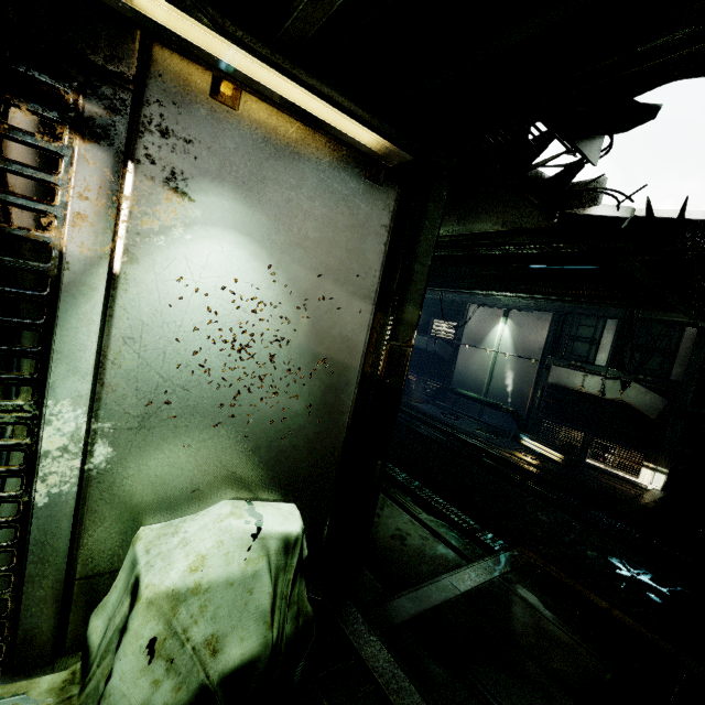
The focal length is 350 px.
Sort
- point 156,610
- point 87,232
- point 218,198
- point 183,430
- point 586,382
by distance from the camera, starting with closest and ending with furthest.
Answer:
1. point 156,610
2. point 87,232
3. point 218,198
4. point 183,430
5. point 586,382

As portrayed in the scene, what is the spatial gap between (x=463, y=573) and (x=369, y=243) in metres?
4.04

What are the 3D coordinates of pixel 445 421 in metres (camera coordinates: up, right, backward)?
(-2.33, 3.16, -11.95)

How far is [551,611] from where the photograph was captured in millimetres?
3906

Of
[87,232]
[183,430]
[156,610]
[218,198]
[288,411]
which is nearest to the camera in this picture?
[156,610]

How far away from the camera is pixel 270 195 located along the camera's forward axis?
6.58 ft

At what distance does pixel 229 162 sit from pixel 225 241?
1.33 ft

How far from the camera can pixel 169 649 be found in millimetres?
1416

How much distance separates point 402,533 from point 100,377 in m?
4.50

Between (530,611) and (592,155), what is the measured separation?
4.46m

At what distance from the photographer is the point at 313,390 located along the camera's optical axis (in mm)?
2436

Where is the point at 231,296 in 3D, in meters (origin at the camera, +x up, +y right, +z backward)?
(0.32, -0.68, -2.00)

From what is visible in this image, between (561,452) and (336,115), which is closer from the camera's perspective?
(336,115)

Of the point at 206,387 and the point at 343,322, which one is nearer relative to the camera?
the point at 206,387

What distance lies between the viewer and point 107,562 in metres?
1.90

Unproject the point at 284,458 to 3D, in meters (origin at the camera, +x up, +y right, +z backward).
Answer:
(-0.73, -0.46, -2.41)

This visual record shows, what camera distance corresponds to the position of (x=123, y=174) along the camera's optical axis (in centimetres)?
161

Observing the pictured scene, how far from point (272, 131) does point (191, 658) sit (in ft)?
8.34

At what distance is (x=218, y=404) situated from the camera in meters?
2.08

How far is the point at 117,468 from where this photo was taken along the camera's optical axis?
1841 mm

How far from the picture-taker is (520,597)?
13.2 ft

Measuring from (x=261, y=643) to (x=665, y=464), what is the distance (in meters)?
11.4

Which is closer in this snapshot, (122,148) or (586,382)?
(122,148)
